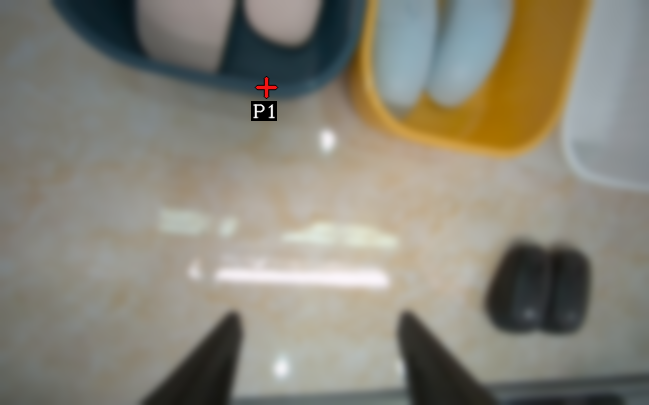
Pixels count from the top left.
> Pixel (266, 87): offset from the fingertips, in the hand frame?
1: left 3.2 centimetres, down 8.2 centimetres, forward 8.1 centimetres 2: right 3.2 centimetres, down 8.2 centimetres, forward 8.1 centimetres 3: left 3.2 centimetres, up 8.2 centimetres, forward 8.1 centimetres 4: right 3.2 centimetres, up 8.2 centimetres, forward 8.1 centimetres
3
